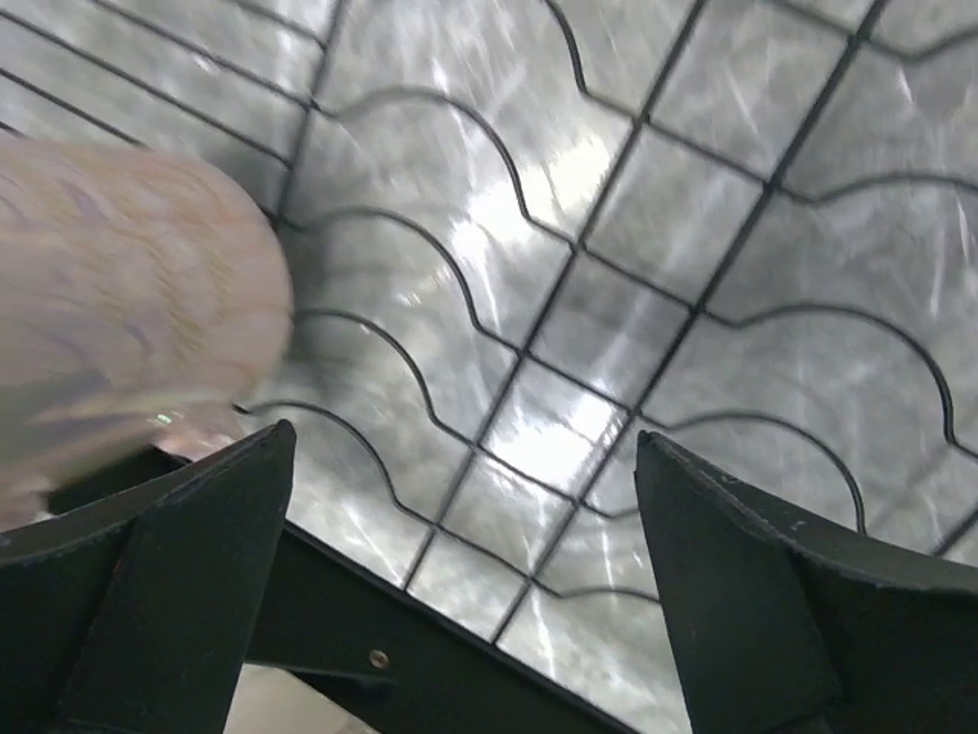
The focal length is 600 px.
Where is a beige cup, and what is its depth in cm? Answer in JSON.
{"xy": [147, 294], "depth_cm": 14.3}
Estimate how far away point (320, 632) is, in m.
0.190
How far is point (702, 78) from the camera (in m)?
0.167
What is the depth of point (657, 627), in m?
0.221
